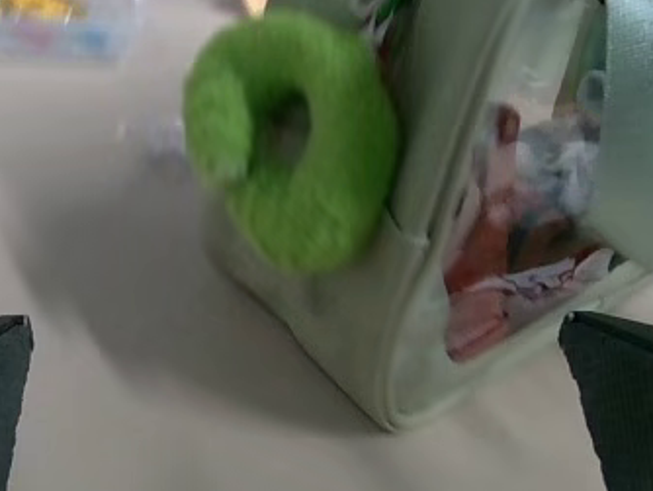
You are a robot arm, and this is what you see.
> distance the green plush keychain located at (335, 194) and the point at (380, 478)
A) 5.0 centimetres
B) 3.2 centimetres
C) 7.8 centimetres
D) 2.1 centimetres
C
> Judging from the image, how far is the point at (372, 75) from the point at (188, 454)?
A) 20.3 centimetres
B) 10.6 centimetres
B
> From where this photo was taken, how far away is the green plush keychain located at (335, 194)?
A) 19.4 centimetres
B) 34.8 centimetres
A
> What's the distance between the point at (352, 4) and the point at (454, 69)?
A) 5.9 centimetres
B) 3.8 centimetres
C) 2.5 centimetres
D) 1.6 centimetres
B
